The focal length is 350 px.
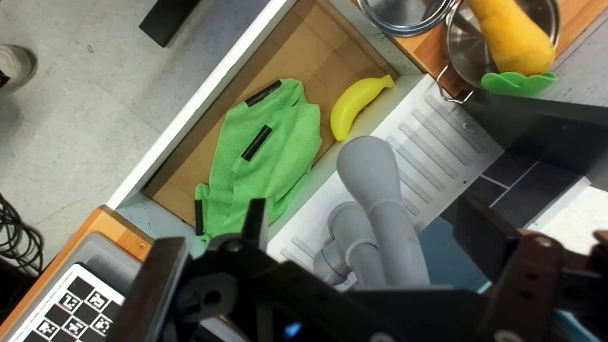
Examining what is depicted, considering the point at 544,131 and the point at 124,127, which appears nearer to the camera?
the point at 544,131

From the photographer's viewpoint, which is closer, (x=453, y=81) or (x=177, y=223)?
(x=453, y=81)

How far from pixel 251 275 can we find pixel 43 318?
38.0 cm

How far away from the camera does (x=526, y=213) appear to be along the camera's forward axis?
0.293 meters

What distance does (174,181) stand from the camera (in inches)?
18.00

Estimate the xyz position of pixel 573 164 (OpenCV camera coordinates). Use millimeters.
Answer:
(207, -6, 268)

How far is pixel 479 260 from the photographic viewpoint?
5.54 inches

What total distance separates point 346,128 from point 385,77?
0.250 ft

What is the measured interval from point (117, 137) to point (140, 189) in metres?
0.561

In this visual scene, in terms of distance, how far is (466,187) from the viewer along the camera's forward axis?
1.231 ft

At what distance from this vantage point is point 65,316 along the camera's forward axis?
1.163 feet

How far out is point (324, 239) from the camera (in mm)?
390

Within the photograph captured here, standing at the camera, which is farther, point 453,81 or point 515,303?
point 453,81

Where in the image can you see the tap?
(373, 176)

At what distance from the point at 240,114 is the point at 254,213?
0.308 m

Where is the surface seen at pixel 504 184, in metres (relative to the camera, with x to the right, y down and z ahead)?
(0.192, 0.012, 0.335)

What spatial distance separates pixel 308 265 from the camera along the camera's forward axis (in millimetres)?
395

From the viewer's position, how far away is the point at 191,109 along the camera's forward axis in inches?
14.39
